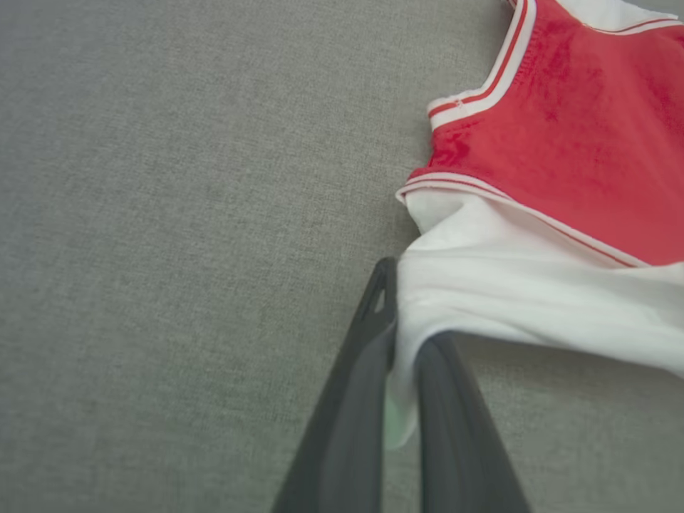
<question>So how far away from us is the spot at (102, 263) in this picture in cm? Leave out the unit.</question>
<answer>15.5</answer>
<question>how much farther is the spot at (383, 104) compared to the spot at (576, 458)
(in cm) Leave out the unit.</question>
<answer>5.7</answer>
<question>For this image, is the camera closer to the spot at (52, 342) or not, when compared with the spot at (43, 136)?</question>
<answer>Yes</answer>
<question>How far apart are the spot at (665, 427) and the spot at (52, 342) in real space, point to point in cm? Leave out the unit.</question>
<answer>26.7</answer>
<question>Compute the depth of the spot at (278, 471) in camera coordinates. (in cm) Leave out the unit.</question>
<answer>13.4</answer>
<question>what depth is the spot at (665, 427) at
(in cm) Leave out the unit.</question>
<answer>14.3</answer>
<question>How far would I have to move to get from the spot at (383, 104) to the spot at (576, 458) in a straight line in cm? Leave out the unit.</question>
<answer>20.2</answer>
